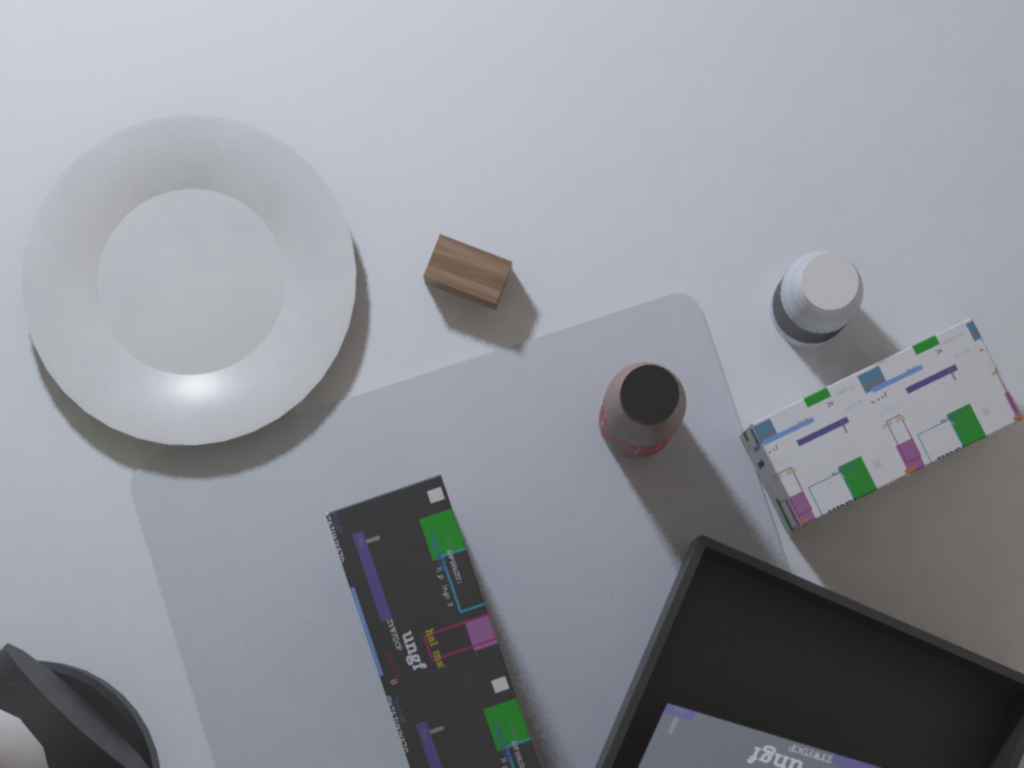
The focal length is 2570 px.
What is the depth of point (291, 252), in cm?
144.4
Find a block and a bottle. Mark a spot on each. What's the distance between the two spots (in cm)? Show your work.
Block: pixel (468, 272), depth ≈ 142.5 cm
Bottle: pixel (816, 298), depth ≈ 134.9 cm
Gap in the image plane ≈ 18.5 cm
Depth gap = 142.5 − 134.9 = 7.6 cm
Straight-line distance = √(gap in the image plane² + depth gap²) = √(18.5² + 7.6²) = 20.0 cm
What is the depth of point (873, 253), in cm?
145.2
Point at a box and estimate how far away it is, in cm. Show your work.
Position in the image: (879, 425)
Edges: (762, 482), (996, 368)
Apparent size = √((996 − 762)² + (482 − 368)²) = 260 px
Physical size ≈ 14.1 cm
Depth = focal length × physical size / apparent size = 2570 × 14.1 / 260 = 139.4 cm
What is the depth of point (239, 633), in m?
1.426
